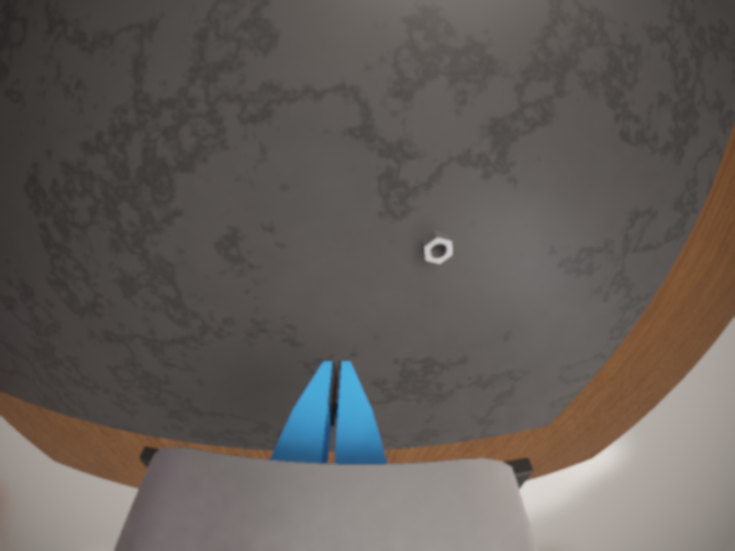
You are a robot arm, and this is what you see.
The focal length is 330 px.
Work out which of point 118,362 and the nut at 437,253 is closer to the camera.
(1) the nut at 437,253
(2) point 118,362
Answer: (1)
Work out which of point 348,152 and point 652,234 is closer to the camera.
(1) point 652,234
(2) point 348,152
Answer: (2)
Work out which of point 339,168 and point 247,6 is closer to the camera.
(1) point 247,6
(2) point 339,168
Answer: (1)
